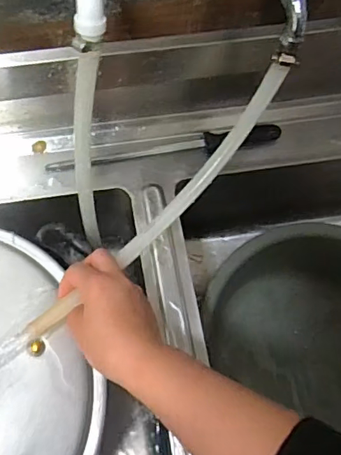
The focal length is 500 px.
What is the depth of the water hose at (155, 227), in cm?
47.4
